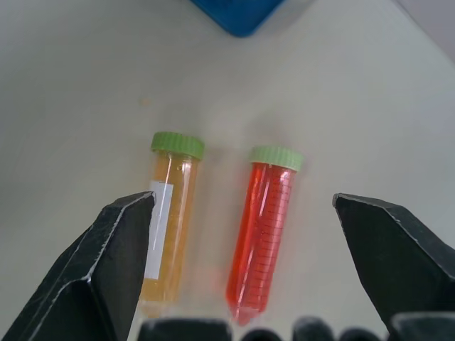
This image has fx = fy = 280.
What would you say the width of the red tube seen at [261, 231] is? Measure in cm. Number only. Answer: 2.9
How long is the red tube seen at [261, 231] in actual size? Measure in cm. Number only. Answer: 11.9
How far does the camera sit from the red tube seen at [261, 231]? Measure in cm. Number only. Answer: 18.1
